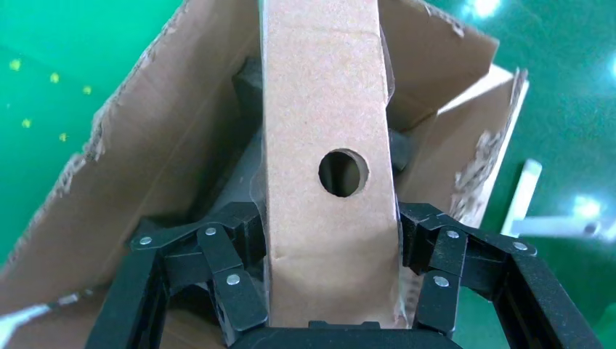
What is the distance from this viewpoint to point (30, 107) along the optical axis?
482mm

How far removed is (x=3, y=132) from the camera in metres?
0.47

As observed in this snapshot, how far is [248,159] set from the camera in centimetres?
50.1

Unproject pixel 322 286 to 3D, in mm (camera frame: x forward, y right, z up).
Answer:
(115, 4, -39)

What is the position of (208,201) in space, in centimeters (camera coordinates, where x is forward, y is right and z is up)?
(49.6, -16.0, -3.7)

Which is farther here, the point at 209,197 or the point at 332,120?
the point at 209,197

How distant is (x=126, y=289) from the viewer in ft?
0.27

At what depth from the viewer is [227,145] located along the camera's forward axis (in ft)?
1.60

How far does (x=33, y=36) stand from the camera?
490 mm

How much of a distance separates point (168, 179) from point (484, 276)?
1.192 ft

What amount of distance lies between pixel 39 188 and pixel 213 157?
274 millimetres

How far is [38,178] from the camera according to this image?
1.561ft

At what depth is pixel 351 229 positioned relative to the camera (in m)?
0.12

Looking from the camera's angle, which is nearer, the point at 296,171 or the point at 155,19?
the point at 296,171

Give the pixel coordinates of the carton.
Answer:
(131, 161)

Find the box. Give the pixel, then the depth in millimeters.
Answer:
(323, 87), 127 millimeters

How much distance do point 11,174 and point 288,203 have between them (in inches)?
22.20

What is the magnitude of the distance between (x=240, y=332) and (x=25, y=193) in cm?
57.4

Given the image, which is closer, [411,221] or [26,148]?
[411,221]
